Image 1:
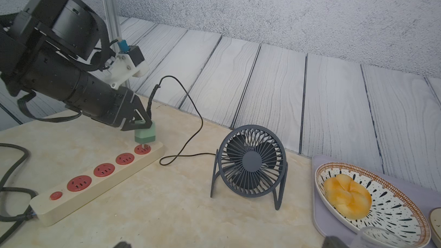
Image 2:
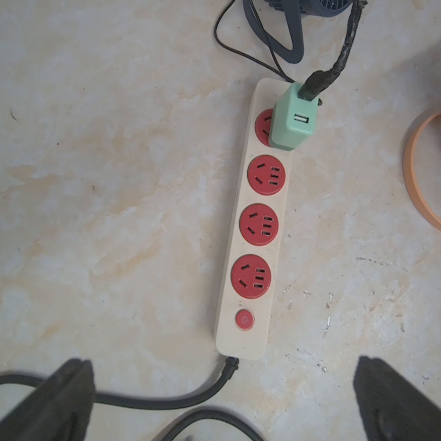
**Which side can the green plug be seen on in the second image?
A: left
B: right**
B

